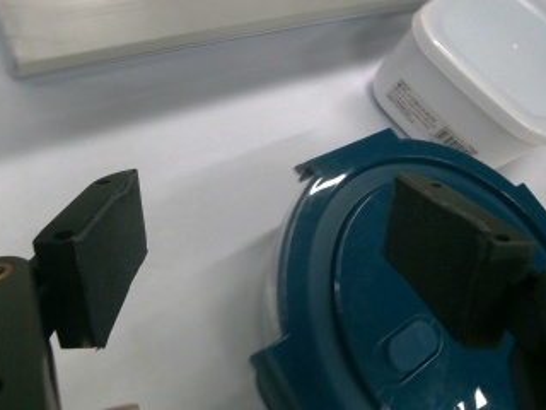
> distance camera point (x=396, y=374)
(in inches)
4.9 in
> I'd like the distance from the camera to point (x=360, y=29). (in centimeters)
31.2 cm
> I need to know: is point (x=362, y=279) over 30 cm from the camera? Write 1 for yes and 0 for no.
0
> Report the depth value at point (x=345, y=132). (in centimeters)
26.0 cm
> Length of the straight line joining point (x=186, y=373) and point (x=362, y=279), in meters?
0.091 m
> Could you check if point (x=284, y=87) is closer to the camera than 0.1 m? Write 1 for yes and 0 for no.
0
